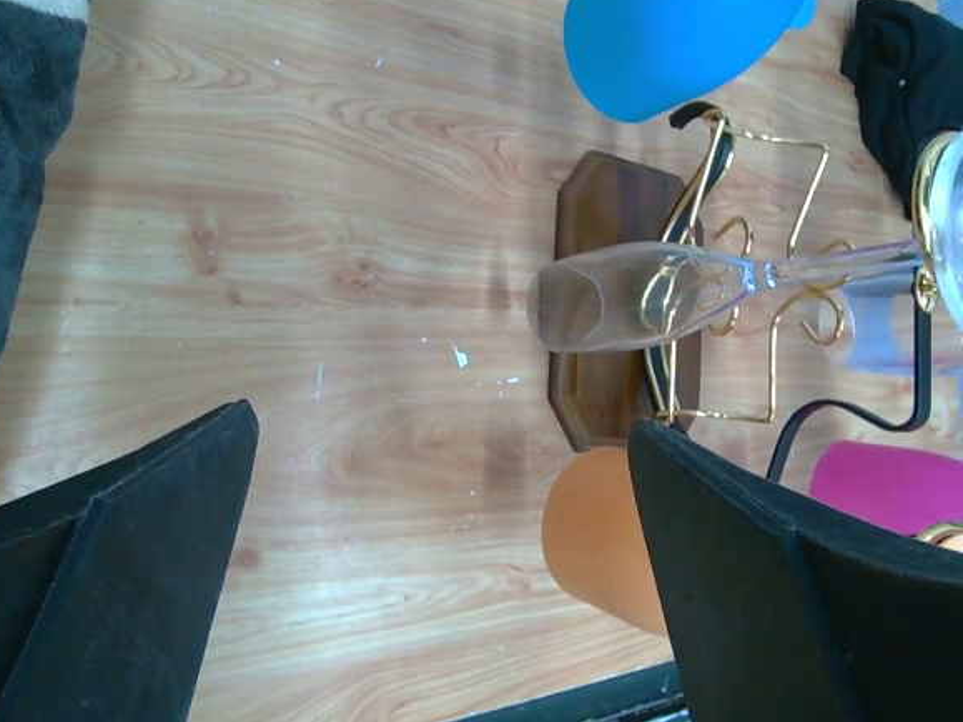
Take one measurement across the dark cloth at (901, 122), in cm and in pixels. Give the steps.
Physical size ≈ 18.8 cm
Endpoints: (901, 2), (901, 200)
Apparent size = 200 − 2 = 198 px
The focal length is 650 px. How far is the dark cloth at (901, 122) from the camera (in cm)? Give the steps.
Depth = focal length × physical size ÷ apparent size = 650 × 18.8 ÷ 198 = 61.7 cm
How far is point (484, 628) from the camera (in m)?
0.415
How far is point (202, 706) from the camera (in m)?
0.335
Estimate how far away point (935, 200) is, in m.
0.182
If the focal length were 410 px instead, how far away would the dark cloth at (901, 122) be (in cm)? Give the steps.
Depth = focal length × physical size ÷ apparent size = 410 × 18.8 ÷ 198 = 38.9 cm
